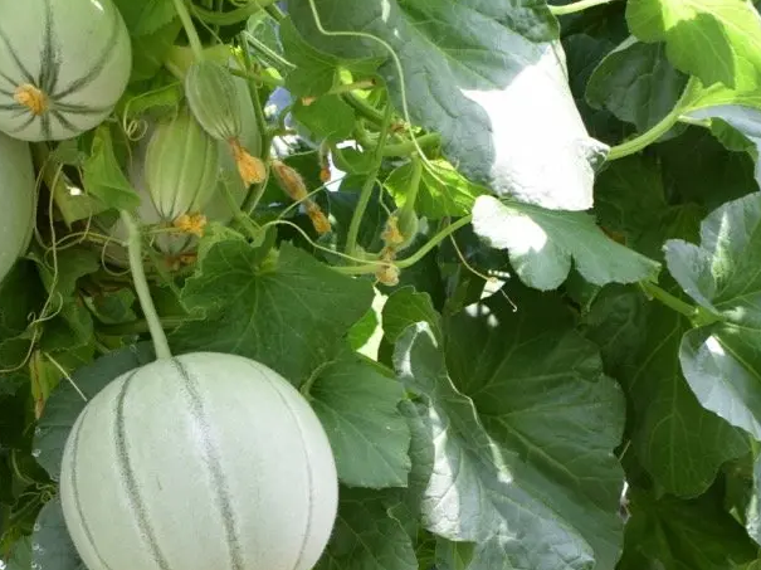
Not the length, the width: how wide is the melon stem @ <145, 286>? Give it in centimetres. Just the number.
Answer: 0.7
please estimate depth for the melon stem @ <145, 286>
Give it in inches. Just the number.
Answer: 34.9
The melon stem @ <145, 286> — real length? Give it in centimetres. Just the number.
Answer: 6.9
